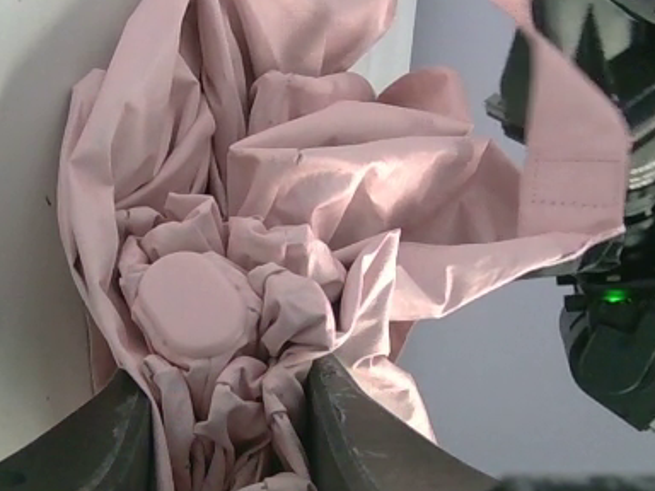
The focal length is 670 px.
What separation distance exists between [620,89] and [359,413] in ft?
0.844

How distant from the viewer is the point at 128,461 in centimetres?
7.8

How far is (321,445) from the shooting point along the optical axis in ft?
0.284

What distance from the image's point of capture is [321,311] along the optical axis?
123mm

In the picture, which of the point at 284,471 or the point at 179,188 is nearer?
the point at 284,471

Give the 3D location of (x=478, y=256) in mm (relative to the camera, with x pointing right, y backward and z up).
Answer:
(38, -174, -3)

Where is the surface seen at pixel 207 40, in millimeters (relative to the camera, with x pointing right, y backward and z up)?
(-31, -168, 52)

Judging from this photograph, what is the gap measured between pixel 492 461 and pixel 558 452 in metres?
0.076

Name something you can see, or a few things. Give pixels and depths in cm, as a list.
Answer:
- umbrella (260,152): 15.1 cm

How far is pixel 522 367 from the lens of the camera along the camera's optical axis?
81.6cm

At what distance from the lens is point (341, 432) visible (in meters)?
0.091

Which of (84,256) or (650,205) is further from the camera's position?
(650,205)

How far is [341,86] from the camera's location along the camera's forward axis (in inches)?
7.38

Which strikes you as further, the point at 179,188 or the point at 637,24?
the point at 637,24

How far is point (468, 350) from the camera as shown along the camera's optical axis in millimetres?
830

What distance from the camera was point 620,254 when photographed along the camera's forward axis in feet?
1.292

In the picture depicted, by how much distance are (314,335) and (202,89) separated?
79 mm

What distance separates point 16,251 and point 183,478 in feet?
0.196
